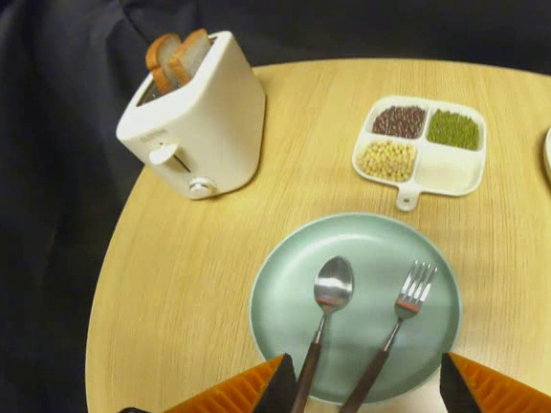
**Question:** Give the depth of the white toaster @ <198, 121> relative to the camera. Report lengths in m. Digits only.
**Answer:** 0.310

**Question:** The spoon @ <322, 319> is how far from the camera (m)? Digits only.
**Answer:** 0.288

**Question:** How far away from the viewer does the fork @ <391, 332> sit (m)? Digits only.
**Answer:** 0.262

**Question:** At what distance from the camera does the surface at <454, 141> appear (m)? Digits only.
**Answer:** 0.341

